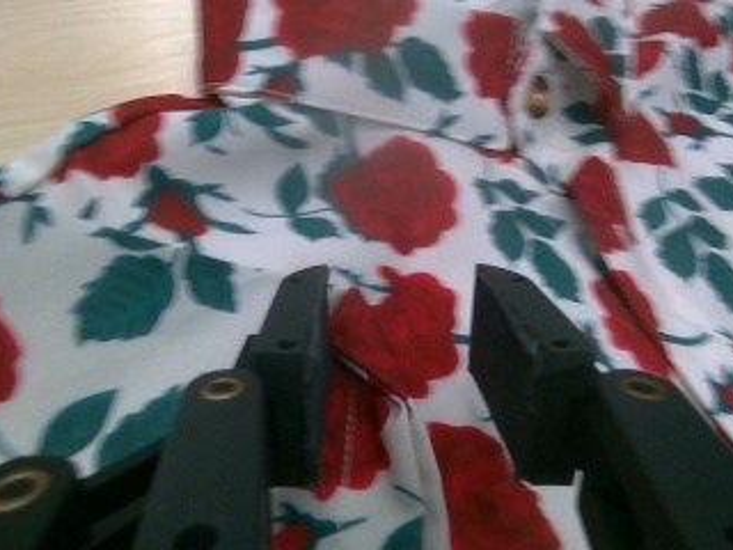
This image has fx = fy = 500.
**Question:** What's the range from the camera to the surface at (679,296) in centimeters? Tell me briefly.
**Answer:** 14.1cm, roughly.

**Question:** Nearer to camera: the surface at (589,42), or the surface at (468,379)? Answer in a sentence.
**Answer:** The surface at (468,379) is nearer the lens.

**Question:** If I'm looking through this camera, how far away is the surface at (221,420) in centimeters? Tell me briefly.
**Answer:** About 6.2cm.

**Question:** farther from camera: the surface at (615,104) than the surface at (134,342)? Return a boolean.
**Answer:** true

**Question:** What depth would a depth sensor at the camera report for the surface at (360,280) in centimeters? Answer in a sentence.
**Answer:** It's roughly 12.5cm from the lens.

